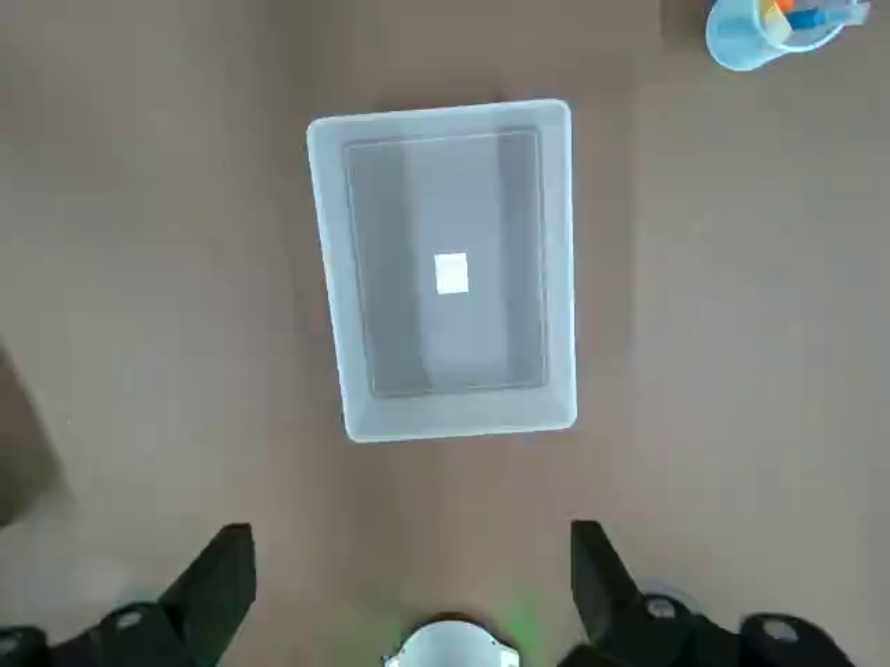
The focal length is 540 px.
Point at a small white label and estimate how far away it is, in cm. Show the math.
Position in the image: (452, 275)
Edge pixels: (450, 253), (452, 293)
Size in the image = √((452 − 450)² + (293 − 253)²) = 40 px
True size ≈ 4.6 cm
Distance = focal length × true size ÷ size in the image = 540 × 4.6 ÷ 40 = 62.1 cm
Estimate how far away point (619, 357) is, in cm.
63.1
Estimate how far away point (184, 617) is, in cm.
10.6
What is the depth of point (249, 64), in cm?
55.8
